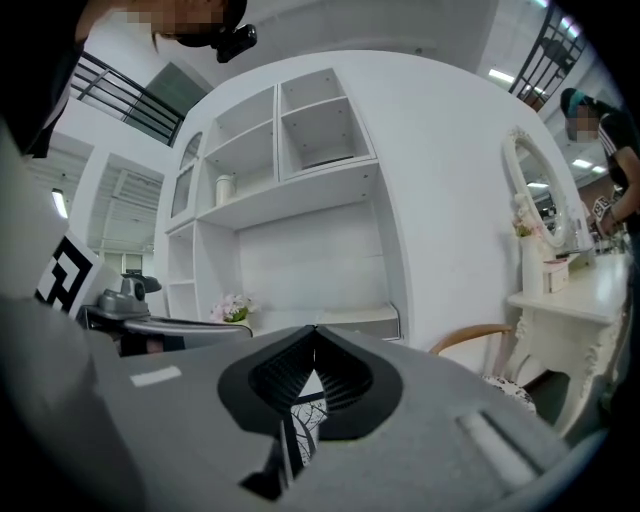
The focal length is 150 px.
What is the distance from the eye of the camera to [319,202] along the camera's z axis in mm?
558

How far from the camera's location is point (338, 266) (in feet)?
1.96

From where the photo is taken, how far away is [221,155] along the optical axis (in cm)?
56.5

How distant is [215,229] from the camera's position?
0.61 metres

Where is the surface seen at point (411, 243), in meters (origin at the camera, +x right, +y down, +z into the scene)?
(0.353, -0.037, 0.519)

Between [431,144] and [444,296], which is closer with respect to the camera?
[444,296]

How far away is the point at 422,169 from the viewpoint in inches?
20.52

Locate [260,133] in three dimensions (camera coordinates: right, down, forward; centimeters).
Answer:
(-23.5, -49.1, 50.3)

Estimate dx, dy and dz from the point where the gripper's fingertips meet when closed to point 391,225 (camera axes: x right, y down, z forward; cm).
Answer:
(19.6, -12.5, 25.8)

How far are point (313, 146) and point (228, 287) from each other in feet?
2.53

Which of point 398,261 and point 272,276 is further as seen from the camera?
point 272,276

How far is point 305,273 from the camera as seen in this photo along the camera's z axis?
2.069 ft

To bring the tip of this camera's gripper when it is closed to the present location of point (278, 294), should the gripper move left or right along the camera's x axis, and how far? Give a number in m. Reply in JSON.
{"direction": "left", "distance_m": 0.171}

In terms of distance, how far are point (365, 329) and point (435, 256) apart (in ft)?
1.26

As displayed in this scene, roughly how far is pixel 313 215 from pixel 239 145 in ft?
1.51

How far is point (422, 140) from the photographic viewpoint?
0.52 meters

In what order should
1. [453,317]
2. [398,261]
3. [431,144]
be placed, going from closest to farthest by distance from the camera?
[398,261], [453,317], [431,144]

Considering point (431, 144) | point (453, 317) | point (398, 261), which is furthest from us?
point (431, 144)

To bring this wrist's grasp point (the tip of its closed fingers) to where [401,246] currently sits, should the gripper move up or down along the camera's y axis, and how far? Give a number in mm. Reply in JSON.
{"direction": "up", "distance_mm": 69}

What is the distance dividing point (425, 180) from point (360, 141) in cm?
32.6

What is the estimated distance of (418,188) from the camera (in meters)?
0.52

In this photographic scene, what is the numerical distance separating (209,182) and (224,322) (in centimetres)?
61.5

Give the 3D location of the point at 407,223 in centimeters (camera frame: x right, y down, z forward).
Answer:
(34.4, -11.5, 52.9)

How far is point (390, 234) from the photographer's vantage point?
1.275 ft

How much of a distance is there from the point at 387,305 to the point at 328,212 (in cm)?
42.8

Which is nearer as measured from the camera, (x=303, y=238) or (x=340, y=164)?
(x=340, y=164)

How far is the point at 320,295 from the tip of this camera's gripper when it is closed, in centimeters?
51.3
